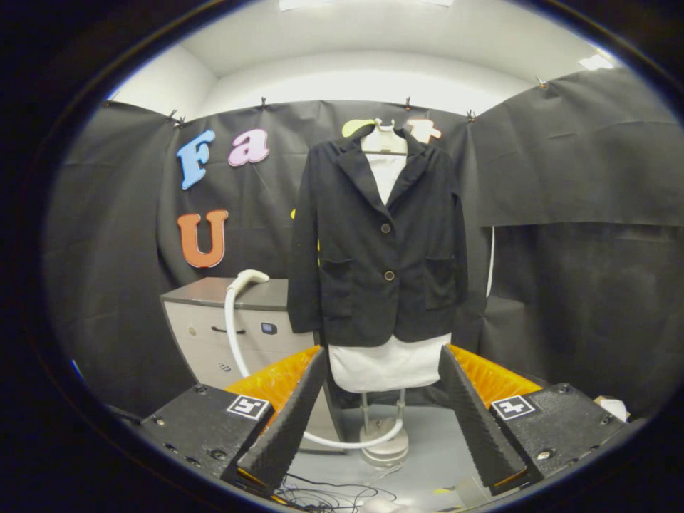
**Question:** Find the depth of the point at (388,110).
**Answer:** 0.98 meters

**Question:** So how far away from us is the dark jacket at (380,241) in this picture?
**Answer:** 0.55 meters

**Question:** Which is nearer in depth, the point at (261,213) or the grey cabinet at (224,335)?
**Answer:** The grey cabinet at (224,335)

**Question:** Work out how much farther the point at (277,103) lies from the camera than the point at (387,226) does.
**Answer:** 0.41 meters

